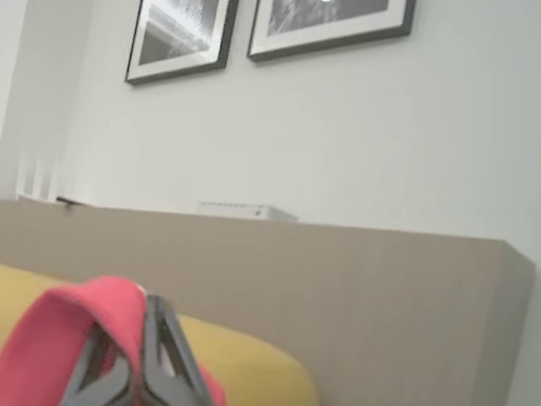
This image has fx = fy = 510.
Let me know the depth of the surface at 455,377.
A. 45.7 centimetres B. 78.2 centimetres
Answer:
B
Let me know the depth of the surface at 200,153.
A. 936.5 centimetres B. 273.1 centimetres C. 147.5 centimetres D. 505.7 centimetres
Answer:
C
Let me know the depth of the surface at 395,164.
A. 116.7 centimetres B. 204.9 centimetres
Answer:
A
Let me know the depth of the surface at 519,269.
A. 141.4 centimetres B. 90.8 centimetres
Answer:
B
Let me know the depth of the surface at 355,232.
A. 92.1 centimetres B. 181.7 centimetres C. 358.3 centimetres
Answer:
A
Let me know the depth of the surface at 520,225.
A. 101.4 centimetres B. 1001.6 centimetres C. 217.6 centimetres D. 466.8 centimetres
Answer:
A
